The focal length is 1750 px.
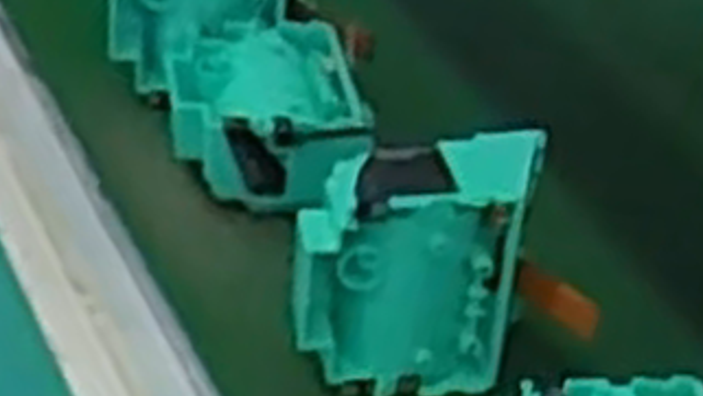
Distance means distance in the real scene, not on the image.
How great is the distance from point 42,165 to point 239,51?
8.3cm

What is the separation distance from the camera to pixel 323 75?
2.128 feet

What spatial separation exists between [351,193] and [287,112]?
0.333 ft

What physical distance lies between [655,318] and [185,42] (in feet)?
0.657

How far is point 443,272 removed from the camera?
52.6 centimetres

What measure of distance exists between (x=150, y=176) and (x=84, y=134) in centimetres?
4.4

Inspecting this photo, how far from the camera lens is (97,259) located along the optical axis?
587 mm

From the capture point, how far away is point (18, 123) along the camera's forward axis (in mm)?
660

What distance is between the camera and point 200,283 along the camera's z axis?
59.8 cm

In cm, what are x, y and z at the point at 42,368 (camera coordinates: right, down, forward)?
(-9.3, 5.2, 53.6)

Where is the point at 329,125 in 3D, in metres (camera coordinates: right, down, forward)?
(-0.007, -0.025, 0.611)

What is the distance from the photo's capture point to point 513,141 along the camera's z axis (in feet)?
1.774

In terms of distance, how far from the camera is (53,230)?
0.597 metres

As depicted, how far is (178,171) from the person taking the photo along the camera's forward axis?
63.4 cm

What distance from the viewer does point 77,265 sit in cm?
58.2

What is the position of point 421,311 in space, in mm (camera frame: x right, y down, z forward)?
(21, 35, 531)

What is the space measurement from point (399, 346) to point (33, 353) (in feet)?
0.365
